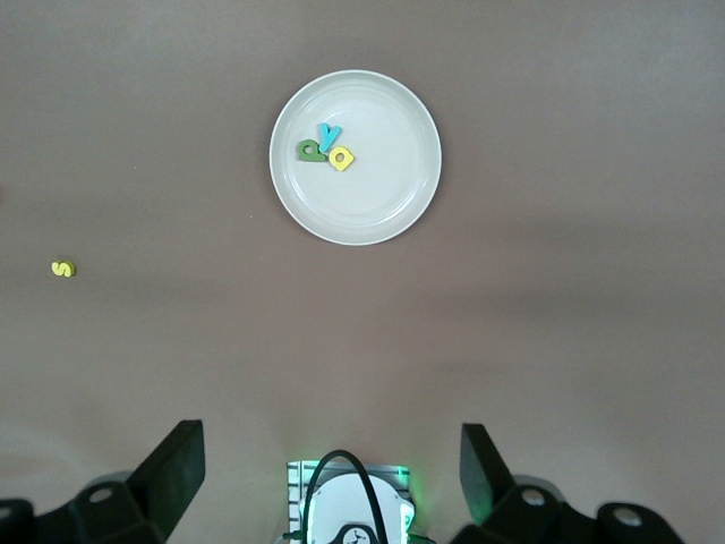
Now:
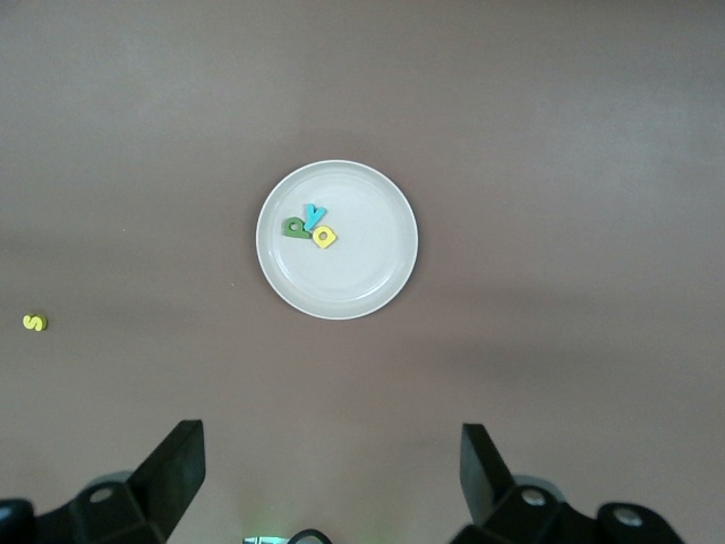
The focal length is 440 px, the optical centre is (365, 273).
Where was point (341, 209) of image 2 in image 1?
[357, 126]
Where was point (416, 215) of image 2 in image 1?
[438, 127]
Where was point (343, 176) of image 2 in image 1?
[357, 88]
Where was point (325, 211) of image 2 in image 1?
[340, 130]
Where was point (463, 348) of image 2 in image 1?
[495, 268]
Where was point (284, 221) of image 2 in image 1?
[298, 144]
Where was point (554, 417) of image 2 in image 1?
[592, 334]
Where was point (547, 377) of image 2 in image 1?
[585, 294]
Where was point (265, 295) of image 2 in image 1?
[285, 225]
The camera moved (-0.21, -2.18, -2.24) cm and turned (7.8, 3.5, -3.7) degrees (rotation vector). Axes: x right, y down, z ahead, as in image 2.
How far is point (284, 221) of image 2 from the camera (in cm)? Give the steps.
In image 1: (298, 144)
Lens distortion: small
Without the rotation = (298, 144) rotated by (-7.8, -3.5, 3.7) degrees = (279, 201)
Disparity in y = 201 − 221 = -20 px
Pixels from centre = 201 − 273 = -72 px
Depth = (focal length × move down − pixels from centre × move ahead) / disparity = (440 × (-2.18) − (-72) × (-2.24)) / (-20) = (-959.2 − 161.28) / (-20) = -1120.48 / (-20) = 56.0 cm
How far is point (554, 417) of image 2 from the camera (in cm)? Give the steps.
In image 1: (592, 334)
Lens distortion: small
Without the rotation = (592, 334) rotated by (-7.8, -3.5, 3.7) degrees = (559, 408)
Disparity in y = 408 − 417 = -9 px, too small to triangulate
Depth ≈ 62.7 cm
